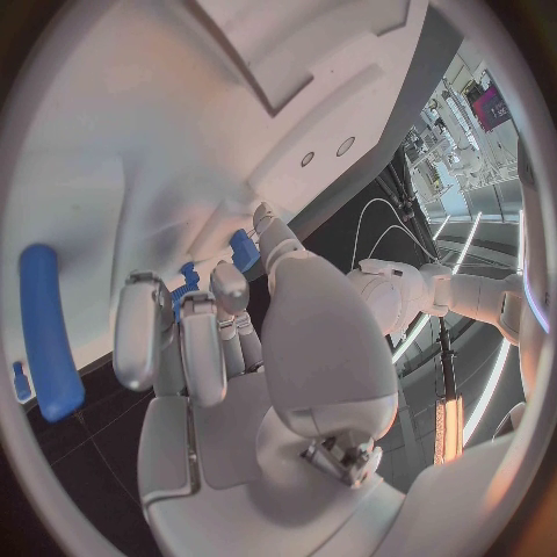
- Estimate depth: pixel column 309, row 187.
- 16.5 cm.
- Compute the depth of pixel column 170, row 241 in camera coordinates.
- 9.2 cm.
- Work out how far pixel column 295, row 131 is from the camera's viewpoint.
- 8.1 cm.
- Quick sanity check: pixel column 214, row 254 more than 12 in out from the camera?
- No.
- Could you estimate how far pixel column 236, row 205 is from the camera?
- 11.2 cm.
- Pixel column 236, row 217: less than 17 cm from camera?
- Yes.
